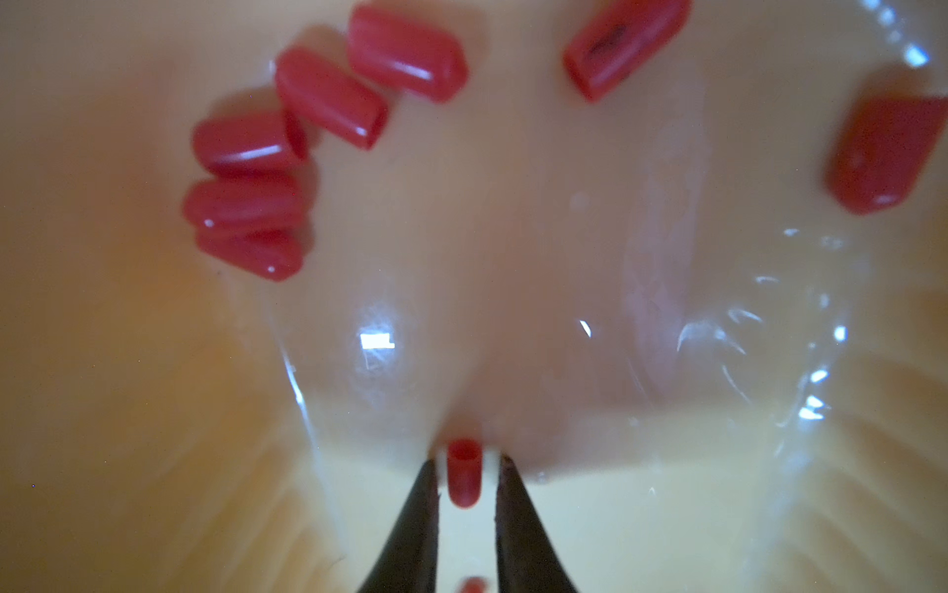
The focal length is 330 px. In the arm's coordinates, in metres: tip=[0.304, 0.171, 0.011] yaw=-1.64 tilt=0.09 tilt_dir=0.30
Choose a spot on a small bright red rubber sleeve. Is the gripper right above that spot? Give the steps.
Small bright red rubber sleeve: at (321, 93)
Where the gripper would land: (466, 481)
Offset right in the picture ~ -0.023 m
Offset up in the picture ~ 0.090 m
Picture right, in the arm's axes = (cos(yaw), sin(yaw)) = (cos(-1.64), sin(-1.64)) = (-0.069, -0.998)
Picture up, in the arm's axes = (-sin(yaw), cos(yaw)) = (0.998, -0.069)
Move = offset right * picture right + offset up * picture up = -0.023 * (-0.069, -0.998) + 0.090 * (0.998, -0.069) = (0.091, 0.017) m
Target = tip + move = (0.304, 0.171) + (0.091, 0.017) = (0.395, 0.188) m
Distance to move = sqrt(0.091**2 + 0.017**2) = 0.093 m
Lined up (within 0.02 m)? 0.093 >= 0.02, so no
